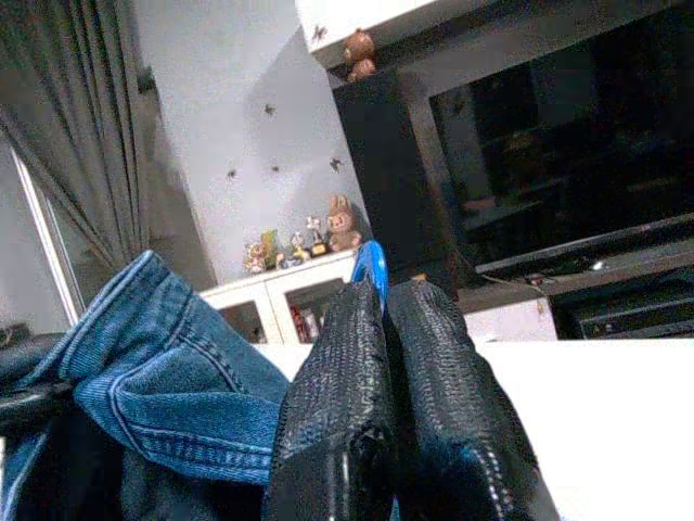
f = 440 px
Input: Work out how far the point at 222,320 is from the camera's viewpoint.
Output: Approx. 24.6 cm
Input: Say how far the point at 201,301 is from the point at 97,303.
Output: Approx. 5.7 cm
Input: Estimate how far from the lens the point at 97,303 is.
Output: Approx. 18.7 cm
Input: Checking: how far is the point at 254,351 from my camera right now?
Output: Approx. 25.5 cm
